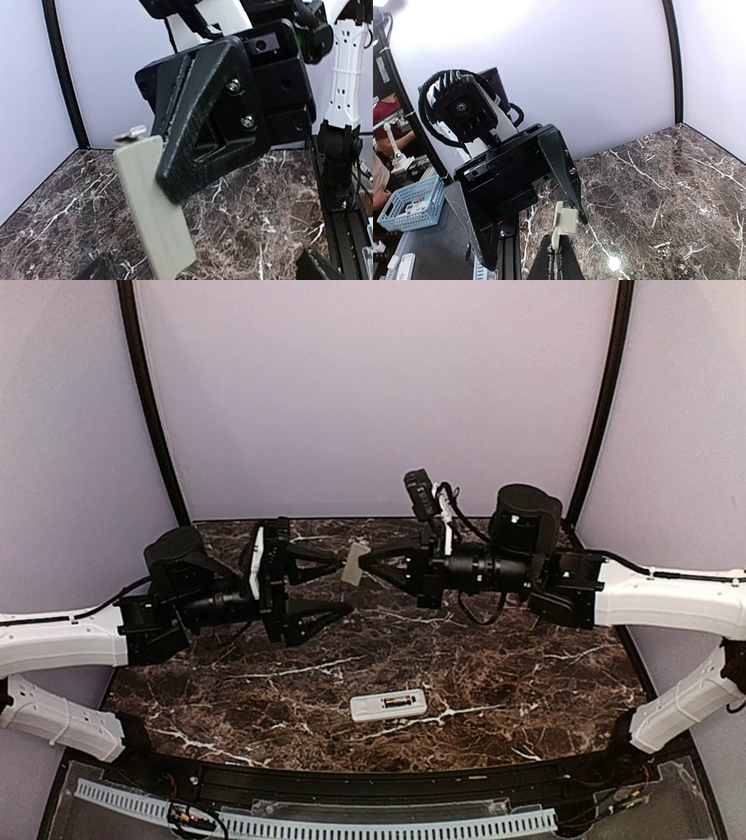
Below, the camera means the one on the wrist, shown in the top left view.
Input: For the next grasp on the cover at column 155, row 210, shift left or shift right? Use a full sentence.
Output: The side of the gripper that the cover at column 155, row 210 is on is the left.
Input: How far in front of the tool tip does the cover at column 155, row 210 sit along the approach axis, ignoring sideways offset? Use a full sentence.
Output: The approach depth from the fingertips to the cover at column 155, row 210 is about 1.1 cm.
